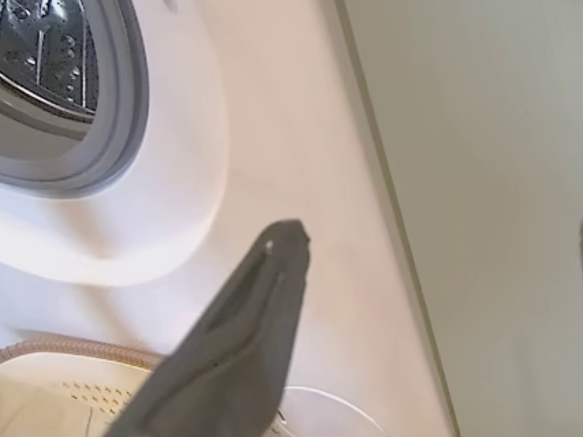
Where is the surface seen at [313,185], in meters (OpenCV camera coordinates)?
(0.014, -0.018, 0.384)

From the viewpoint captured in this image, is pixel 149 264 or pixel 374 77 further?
pixel 149 264

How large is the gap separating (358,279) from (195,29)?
176 mm

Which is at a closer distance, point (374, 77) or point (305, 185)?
point (374, 77)

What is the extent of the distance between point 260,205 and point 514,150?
0.170m

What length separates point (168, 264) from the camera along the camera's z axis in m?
0.513

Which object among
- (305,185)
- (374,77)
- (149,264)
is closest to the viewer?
(374,77)

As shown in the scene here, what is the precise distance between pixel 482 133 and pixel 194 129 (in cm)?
18.9

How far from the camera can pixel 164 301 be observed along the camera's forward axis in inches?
21.69

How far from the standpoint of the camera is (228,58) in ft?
1.143

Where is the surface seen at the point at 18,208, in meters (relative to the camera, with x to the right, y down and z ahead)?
(-0.212, -0.010, 0.596)

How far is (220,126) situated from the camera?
15.50 inches

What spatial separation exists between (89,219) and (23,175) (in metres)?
0.059

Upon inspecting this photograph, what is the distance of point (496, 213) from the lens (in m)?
0.332

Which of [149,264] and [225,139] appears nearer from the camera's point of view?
[225,139]

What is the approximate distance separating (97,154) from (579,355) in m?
0.343

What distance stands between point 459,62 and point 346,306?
21.3cm

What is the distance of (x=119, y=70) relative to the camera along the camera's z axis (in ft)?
1.392

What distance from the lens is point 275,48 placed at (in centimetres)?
32.9

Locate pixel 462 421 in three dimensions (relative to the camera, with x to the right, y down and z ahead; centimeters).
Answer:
(12.2, 14.6, 47.6)

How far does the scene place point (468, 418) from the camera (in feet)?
1.542

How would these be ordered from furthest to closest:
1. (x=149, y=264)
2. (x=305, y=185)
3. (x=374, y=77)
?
(x=149, y=264)
(x=305, y=185)
(x=374, y=77)

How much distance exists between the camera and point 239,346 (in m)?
0.084
